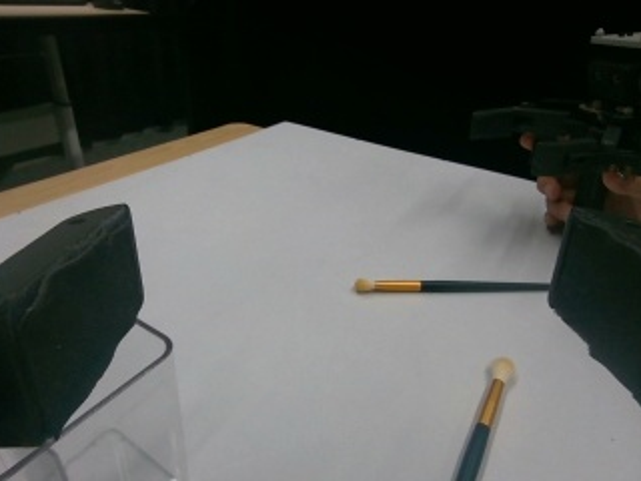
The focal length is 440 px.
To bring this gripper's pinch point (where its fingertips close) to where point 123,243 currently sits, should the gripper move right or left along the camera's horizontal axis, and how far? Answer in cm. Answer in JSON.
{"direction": "left", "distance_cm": 4.2}

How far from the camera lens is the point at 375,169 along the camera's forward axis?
52.5 centimetres

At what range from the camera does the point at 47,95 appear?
183.4 cm

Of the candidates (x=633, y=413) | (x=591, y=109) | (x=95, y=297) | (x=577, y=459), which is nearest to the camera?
(x=95, y=297)

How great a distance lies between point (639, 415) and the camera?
23.7cm

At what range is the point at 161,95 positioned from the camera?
8.009 ft

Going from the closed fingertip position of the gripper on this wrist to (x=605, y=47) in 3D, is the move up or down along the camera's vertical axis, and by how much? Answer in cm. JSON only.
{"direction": "up", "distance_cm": 15.4}

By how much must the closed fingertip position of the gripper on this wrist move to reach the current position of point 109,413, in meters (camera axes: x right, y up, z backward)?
(-0.069, -0.048, -0.011)

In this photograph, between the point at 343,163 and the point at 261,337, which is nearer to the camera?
the point at 261,337

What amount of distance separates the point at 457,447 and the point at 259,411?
0.328 feet

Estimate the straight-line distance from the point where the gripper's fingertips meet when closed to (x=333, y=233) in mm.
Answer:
276

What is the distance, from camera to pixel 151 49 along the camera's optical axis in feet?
7.515

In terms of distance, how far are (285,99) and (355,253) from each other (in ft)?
3.100

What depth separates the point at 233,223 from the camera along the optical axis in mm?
392

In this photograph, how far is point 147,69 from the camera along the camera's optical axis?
2311mm

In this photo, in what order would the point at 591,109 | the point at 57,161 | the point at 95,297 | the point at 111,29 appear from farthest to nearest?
1. the point at 57,161
2. the point at 111,29
3. the point at 591,109
4. the point at 95,297

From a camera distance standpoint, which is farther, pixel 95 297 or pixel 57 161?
pixel 57 161

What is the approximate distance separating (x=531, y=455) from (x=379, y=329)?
0.352 ft

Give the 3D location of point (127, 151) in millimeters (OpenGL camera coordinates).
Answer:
(-1018, 469, -2268)

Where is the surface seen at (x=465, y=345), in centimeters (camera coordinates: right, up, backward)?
(9.2, -6.7, -27.6)

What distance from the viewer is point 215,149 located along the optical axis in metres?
0.555

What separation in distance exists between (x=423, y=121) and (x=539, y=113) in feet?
1.853

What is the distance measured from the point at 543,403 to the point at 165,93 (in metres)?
2.598

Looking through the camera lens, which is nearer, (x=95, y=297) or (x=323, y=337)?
(x=95, y=297)

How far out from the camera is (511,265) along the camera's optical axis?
0.361 meters

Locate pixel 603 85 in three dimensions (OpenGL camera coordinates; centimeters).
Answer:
(22.7, 12.5, -34.9)

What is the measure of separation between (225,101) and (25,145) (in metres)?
0.783
